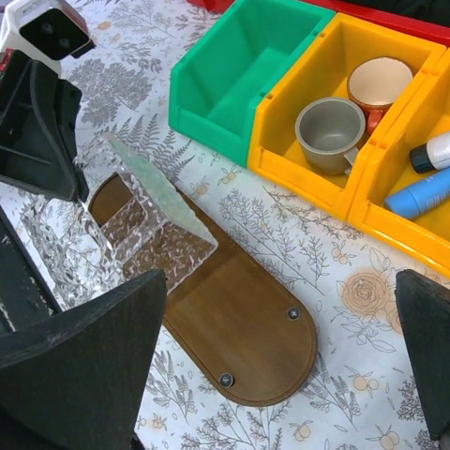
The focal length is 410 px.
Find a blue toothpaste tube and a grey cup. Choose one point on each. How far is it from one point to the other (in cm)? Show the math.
Blue toothpaste tube: at (420, 197), depth ≈ 36.0 cm
Grey cup: at (329, 124), depth ≈ 40.6 cm
Gap across the image ≈ 10.8 cm
Depth gap = 40.6 - 36.0 = 4.6 cm
Total distance = √(gap across the image² + depth gap²) = √(10.8² + 4.6²) = 11.7 cm
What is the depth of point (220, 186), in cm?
45.1
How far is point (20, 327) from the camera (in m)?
0.428
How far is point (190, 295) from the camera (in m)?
0.372
